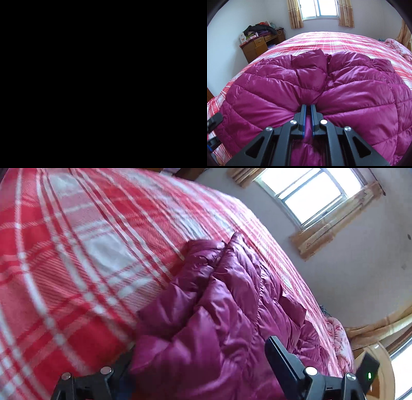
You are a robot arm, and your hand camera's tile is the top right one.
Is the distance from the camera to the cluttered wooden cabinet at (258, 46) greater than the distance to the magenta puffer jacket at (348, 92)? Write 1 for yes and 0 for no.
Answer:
1
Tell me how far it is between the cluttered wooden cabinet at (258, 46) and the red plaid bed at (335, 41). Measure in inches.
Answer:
57.3
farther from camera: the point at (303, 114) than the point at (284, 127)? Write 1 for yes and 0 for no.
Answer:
1
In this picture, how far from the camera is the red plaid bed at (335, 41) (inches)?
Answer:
17.7
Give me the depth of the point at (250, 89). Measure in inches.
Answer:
5.1
